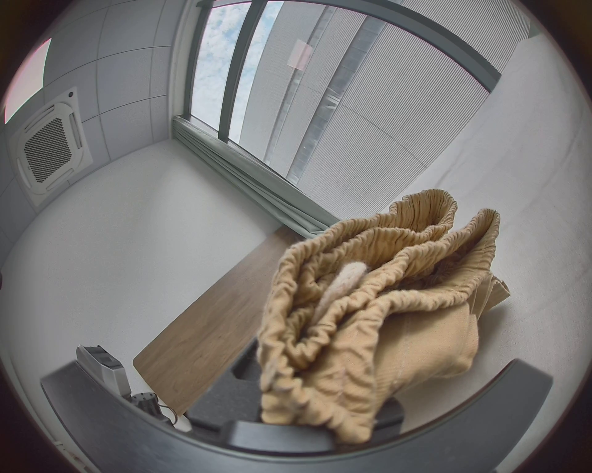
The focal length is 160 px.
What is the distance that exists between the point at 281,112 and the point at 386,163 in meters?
0.810

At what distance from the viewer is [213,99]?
4.185 feet

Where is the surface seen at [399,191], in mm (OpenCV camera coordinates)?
(625, -276, 837)

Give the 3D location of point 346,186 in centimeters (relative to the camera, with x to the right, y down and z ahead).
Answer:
(34.3, -34.0, 101.2)

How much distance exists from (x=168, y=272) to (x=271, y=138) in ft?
4.022

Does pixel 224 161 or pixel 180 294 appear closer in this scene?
pixel 180 294

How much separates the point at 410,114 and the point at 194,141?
1948mm

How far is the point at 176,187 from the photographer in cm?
124.9

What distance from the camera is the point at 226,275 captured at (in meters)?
0.977

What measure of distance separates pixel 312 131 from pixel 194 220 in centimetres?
109.7

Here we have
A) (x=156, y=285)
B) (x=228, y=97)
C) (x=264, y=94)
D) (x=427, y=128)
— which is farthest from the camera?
(x=228, y=97)

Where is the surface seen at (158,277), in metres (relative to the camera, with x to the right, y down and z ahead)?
(-0.883, 0.260, 0.820)

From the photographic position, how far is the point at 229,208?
1317 mm

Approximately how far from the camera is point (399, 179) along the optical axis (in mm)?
806

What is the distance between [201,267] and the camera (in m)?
0.970

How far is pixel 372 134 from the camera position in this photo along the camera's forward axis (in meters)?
0.762

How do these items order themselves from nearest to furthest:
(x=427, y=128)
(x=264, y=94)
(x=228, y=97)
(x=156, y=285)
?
(x=427, y=128), (x=156, y=285), (x=264, y=94), (x=228, y=97)

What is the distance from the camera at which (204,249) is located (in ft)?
3.432

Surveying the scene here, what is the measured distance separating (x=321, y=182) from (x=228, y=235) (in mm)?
801

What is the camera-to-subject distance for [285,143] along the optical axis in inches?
43.06

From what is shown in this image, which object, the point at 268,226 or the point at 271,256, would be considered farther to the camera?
the point at 268,226

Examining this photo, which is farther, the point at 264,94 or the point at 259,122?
the point at 259,122

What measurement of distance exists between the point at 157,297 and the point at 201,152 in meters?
1.458
